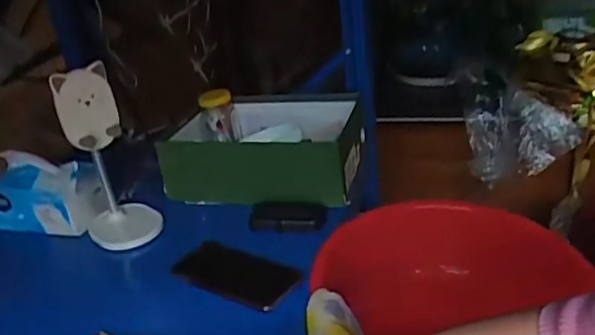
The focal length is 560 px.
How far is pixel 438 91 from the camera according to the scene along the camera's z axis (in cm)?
181.3

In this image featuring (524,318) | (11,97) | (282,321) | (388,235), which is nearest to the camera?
(524,318)

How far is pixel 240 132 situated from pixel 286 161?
0.866 ft

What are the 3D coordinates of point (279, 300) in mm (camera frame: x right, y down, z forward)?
(-21, 152, 637)

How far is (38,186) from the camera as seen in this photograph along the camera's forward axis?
2.761 feet

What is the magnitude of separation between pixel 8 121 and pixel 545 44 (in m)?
1.339

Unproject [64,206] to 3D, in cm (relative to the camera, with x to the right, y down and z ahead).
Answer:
(-35.4, 6.0, 84.7)

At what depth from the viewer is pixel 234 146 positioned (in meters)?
0.807

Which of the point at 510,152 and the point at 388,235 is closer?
the point at 388,235

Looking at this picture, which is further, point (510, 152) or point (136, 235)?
point (510, 152)

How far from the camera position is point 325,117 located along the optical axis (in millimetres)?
1027

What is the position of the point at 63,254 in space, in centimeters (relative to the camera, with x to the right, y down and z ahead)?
(-36.2, 13.4, 86.0)

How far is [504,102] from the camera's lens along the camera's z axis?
142.9 centimetres

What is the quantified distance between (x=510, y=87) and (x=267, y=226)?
2.863ft

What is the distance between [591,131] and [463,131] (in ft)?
1.149

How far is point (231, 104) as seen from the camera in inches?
40.05

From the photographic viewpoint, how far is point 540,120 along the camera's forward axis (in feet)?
4.284

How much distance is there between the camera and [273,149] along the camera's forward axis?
825 mm

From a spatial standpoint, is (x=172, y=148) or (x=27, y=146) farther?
(x=27, y=146)

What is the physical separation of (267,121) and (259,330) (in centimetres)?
48.3

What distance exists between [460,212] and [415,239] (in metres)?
0.074

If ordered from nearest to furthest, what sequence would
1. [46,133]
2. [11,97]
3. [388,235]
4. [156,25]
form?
[388,235] < [46,133] < [11,97] < [156,25]

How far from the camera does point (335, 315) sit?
2.040ft
